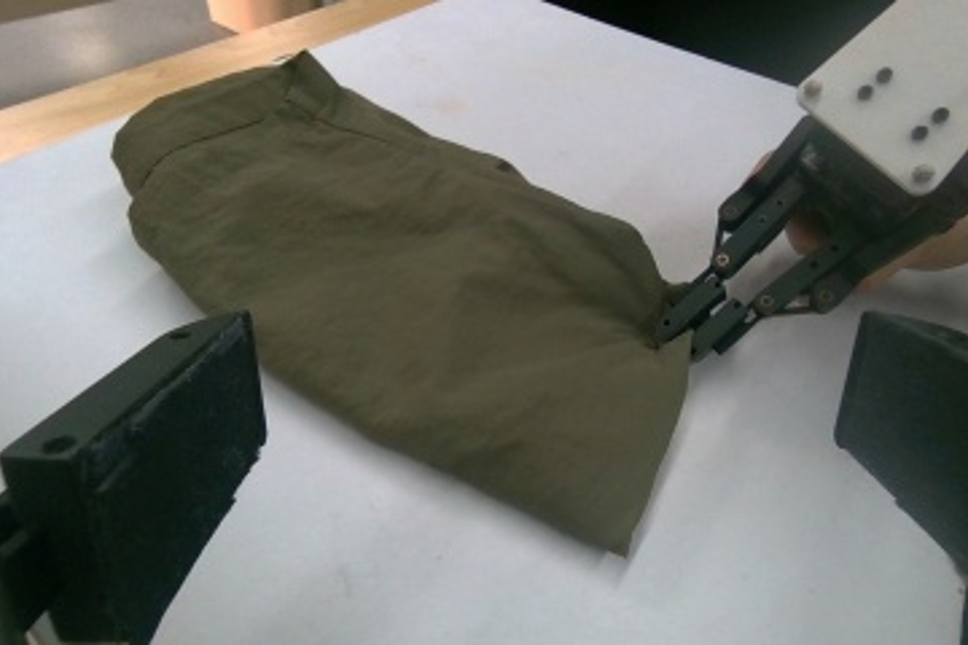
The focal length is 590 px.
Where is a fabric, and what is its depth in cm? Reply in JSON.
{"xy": [453, 296], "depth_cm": 24.5}
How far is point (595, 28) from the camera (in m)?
0.550
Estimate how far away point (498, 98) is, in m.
0.443
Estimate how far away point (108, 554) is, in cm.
5.9
